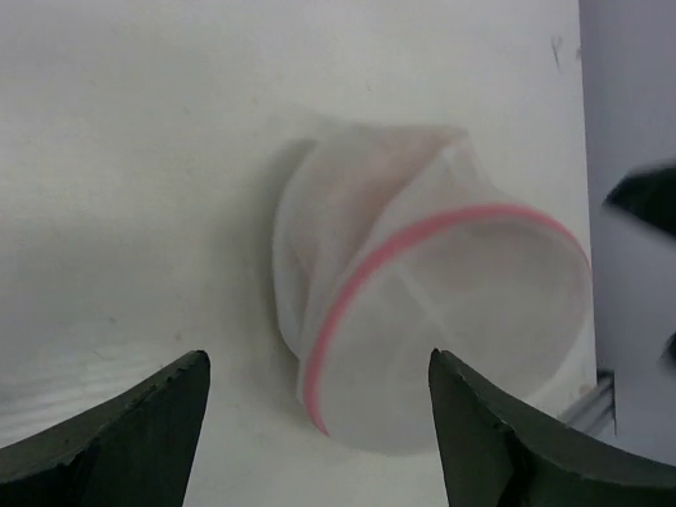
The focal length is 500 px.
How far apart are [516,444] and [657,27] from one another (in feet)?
2.48

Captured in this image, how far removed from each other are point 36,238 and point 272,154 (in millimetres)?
129

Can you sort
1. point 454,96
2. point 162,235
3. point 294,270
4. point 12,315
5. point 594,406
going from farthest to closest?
point 594,406
point 454,96
point 294,270
point 162,235
point 12,315

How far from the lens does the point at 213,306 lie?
0.26 metres

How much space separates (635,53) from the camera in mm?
660

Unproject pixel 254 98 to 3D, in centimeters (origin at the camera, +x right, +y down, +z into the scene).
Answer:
(-4.6, -8.5, 27.9)

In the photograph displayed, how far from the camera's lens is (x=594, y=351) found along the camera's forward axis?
26.57 inches

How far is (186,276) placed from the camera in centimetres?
24.5

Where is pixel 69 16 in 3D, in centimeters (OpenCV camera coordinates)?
(-11.1, -9.8, 21.3)

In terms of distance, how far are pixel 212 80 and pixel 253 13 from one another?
5.1cm

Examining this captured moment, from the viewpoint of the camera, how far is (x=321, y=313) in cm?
23.1

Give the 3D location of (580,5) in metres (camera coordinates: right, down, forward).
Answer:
(0.337, -0.344, 0.693)

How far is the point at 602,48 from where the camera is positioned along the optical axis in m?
0.69

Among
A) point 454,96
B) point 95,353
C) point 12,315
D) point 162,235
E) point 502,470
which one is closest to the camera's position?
point 502,470

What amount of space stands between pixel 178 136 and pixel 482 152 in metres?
0.30

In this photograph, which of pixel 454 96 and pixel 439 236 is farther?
pixel 454 96

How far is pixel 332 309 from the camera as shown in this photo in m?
0.22

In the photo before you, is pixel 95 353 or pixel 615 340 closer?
pixel 95 353

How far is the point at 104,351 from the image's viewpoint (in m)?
0.22

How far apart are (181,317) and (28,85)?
11.5cm

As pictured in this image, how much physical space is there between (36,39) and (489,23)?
1.331 feet

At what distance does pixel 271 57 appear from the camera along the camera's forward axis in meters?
0.29

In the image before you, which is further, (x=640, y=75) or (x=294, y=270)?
(x=640, y=75)
